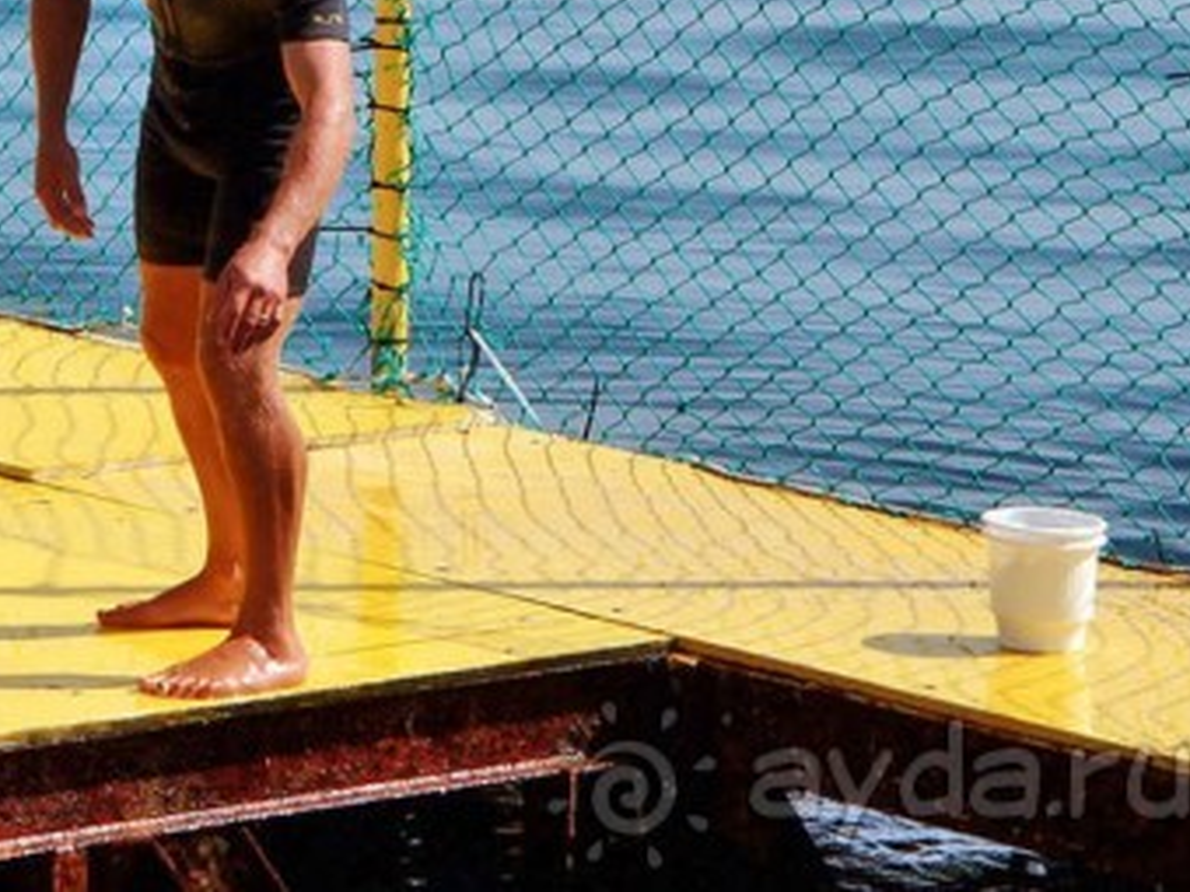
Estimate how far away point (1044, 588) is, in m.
14.617
